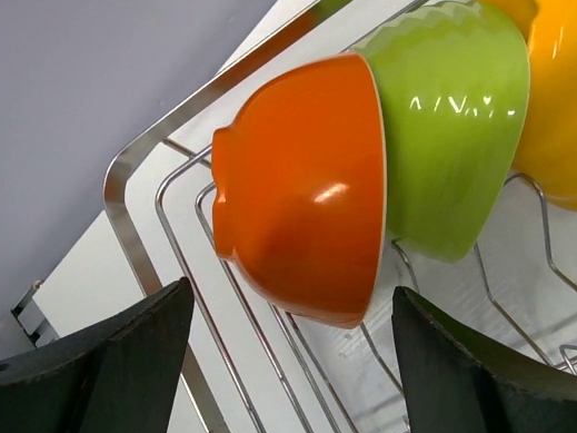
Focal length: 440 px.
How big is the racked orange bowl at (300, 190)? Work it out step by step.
Actual size ≈ 9.4 cm
Edge pixels: (299, 67), (299, 314)
Apparent size = 314 - 67 = 247 px
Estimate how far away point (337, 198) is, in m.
0.14
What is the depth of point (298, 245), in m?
0.15
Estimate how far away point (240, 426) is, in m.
0.30
